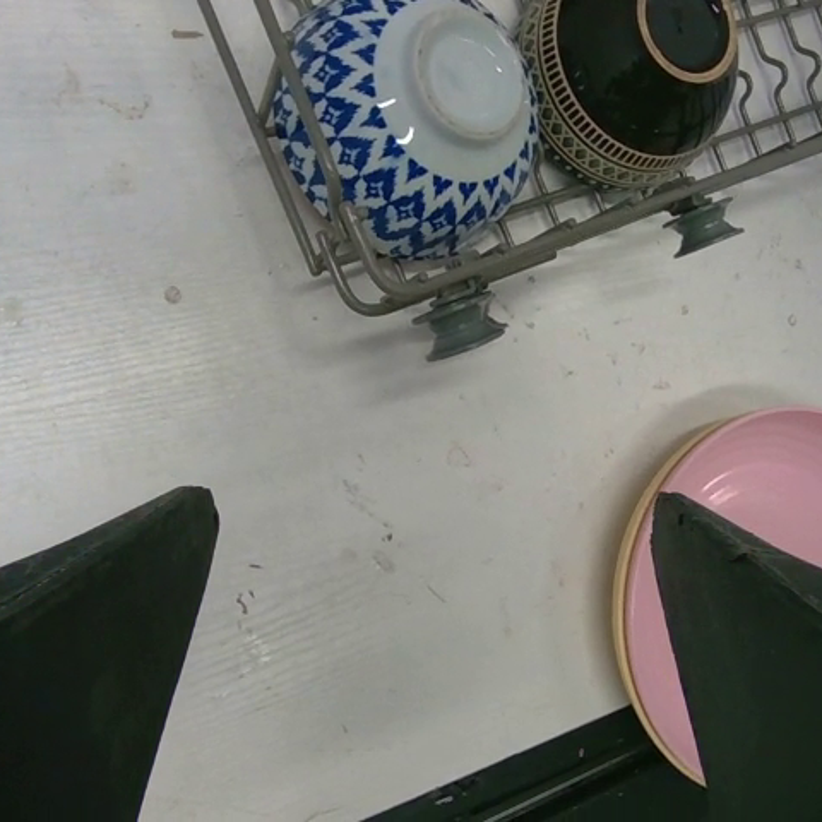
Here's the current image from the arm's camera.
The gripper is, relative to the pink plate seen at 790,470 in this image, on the left.
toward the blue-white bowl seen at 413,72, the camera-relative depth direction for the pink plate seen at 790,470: closer
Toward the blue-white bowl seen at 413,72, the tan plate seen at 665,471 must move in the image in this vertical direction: up.
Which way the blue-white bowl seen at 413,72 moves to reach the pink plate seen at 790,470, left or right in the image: right.
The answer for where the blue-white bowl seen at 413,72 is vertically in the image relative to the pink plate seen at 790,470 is up.
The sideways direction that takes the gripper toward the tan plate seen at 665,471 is right.
